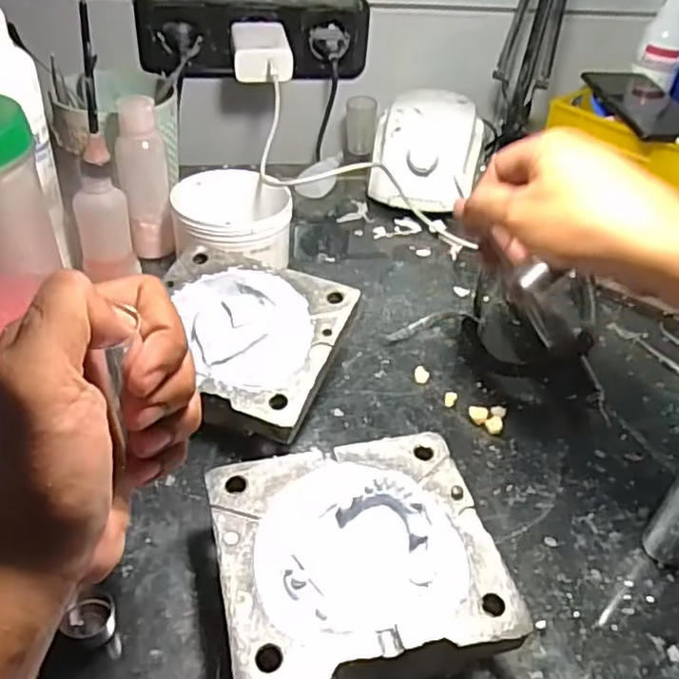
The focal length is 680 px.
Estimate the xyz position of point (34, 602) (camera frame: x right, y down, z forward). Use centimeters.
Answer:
(-9.6, 8.3, 21.5)

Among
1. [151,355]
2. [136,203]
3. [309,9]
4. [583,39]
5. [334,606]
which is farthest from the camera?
[583,39]

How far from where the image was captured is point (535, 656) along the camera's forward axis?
0.325 m

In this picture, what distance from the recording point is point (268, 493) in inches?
13.22

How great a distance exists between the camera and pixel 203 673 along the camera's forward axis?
30.7cm

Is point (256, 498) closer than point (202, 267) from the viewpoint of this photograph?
Yes

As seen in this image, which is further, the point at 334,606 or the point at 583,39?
the point at 583,39

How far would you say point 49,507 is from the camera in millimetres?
212

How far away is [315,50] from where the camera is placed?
2.224 feet

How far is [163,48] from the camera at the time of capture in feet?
2.108

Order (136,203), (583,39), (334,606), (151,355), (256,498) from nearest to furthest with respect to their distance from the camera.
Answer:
(151,355)
(334,606)
(256,498)
(136,203)
(583,39)

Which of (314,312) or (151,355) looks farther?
(314,312)

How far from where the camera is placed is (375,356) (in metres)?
0.487

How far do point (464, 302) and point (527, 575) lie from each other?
0.802 feet

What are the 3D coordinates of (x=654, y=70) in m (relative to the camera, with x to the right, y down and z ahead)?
(0.340, -0.290, 0.734)

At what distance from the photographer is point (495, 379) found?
0.480m

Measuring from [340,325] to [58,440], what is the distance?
0.241 m

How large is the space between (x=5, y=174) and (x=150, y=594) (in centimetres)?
24.6

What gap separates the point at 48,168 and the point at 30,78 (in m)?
0.058

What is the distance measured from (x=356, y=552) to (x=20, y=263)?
0.275m

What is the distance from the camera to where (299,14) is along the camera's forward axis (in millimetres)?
655

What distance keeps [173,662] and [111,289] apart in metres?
0.177

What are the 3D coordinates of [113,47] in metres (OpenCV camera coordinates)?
(-0.212, -0.275, 0.639)
